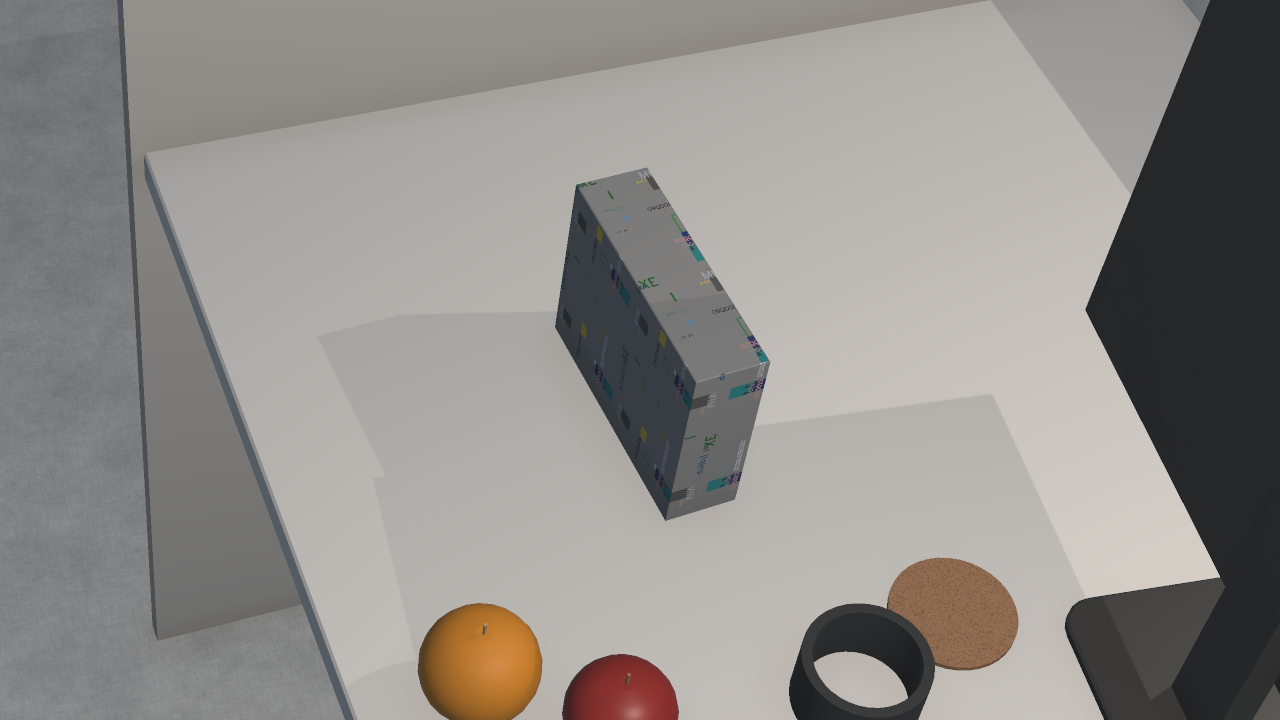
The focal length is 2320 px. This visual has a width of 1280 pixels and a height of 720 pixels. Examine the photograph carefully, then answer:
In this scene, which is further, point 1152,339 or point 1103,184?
point 1103,184

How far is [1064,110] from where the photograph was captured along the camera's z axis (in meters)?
2.02

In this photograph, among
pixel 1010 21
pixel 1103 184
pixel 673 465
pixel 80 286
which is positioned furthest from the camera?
pixel 80 286

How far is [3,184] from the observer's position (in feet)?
9.00

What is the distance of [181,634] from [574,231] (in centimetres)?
88.0

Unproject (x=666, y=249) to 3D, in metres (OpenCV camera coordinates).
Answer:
(0.019, -0.078, 1.632)

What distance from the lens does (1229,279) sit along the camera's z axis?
1.53 m

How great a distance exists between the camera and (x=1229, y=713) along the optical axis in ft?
5.09

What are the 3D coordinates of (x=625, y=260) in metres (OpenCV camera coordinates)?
(-0.010, -0.069, 1.620)

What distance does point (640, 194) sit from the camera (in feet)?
5.46

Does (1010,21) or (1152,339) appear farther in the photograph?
(1010,21)

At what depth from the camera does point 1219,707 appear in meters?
1.56

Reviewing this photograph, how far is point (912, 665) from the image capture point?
1.58 metres

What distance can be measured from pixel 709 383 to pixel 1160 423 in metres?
0.34

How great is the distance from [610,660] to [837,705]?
154 mm

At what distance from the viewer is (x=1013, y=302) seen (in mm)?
1860

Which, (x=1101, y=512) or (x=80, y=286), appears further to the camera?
(x=80, y=286)

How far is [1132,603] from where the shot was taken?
1.66 m

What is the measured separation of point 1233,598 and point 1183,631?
13.7 cm

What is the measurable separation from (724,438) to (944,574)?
0.634ft

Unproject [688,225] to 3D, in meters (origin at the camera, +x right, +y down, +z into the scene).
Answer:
(0.039, -0.108, 1.871)

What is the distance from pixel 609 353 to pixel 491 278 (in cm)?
16.1

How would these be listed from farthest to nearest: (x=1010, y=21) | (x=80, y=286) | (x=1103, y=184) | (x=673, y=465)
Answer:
(x=80, y=286) > (x=1010, y=21) > (x=1103, y=184) > (x=673, y=465)
